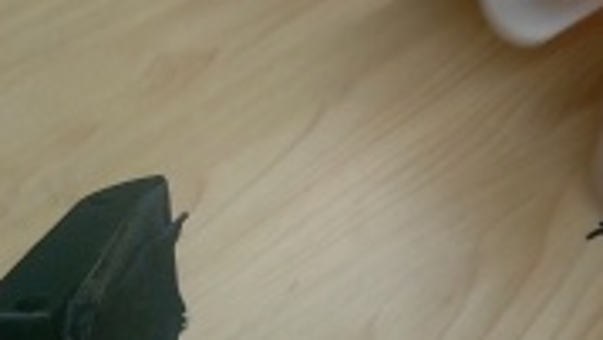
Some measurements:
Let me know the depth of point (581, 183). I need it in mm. 298 millimeters
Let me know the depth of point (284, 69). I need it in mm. 353 millimeters
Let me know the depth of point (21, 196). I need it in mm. 320 millimeters
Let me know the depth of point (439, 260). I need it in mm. 282 millimeters
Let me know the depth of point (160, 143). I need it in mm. 332 millimeters
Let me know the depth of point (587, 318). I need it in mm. 261 millimeters
